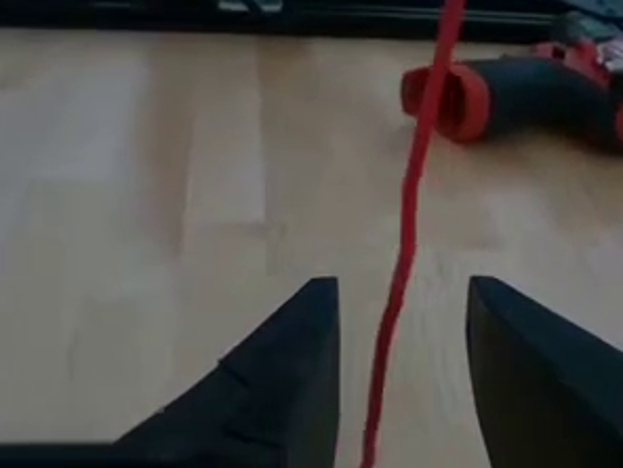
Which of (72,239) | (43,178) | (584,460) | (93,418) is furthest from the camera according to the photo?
(43,178)

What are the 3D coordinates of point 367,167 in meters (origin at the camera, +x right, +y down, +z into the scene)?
(0.034, -0.041, 0.412)

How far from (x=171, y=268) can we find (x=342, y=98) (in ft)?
0.65

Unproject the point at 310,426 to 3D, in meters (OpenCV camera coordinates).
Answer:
(0.000, 0.020, 0.071)

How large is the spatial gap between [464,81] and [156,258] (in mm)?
214

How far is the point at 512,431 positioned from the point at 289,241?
27.9 centimetres

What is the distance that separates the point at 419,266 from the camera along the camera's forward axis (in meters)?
0.35

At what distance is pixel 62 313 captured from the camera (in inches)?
12.29

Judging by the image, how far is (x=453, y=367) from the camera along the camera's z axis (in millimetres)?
305

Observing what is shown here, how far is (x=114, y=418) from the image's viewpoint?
276 millimetres

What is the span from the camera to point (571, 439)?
6.7 centimetres

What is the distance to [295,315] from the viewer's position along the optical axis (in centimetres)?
8.8

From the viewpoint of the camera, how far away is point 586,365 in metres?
0.07

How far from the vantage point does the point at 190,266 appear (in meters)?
0.34

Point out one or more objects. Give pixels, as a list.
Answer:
- cord [409, 207]

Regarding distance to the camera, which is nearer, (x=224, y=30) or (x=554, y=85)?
(x=554, y=85)

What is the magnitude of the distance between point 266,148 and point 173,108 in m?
0.07

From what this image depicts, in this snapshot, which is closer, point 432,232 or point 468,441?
point 468,441
